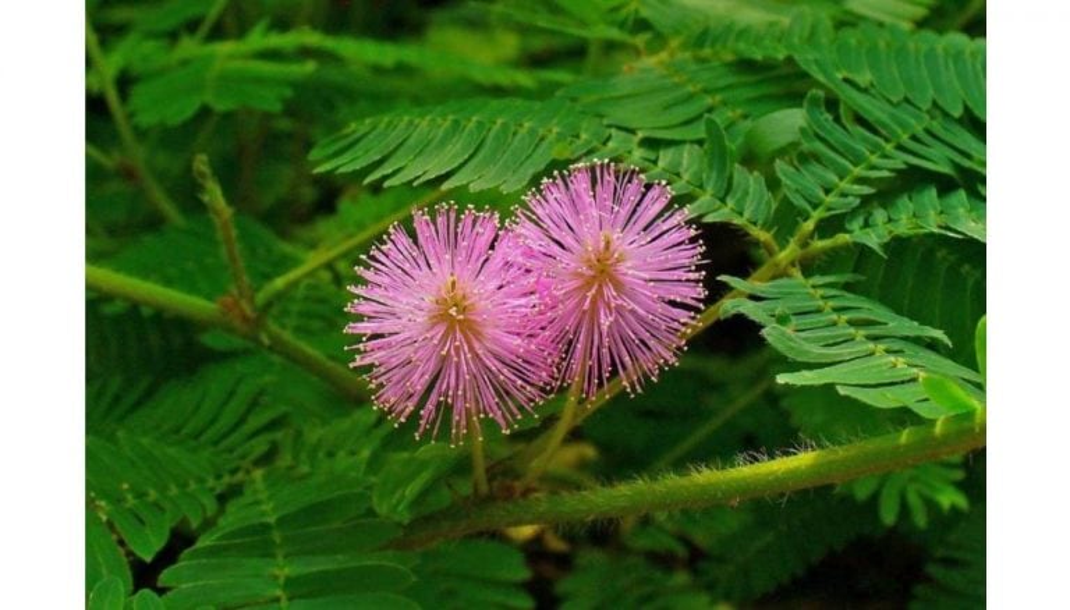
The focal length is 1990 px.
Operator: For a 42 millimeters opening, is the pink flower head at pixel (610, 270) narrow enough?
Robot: yes
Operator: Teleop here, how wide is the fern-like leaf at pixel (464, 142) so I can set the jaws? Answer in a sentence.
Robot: The breadth of the fern-like leaf at pixel (464, 142) is about 10 millimeters.
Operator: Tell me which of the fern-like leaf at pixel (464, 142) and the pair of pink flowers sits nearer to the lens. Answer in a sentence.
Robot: Comparing the fern-like leaf at pixel (464, 142) and the pair of pink flowers, the smaller distance from the camera belongs to the pair of pink flowers.
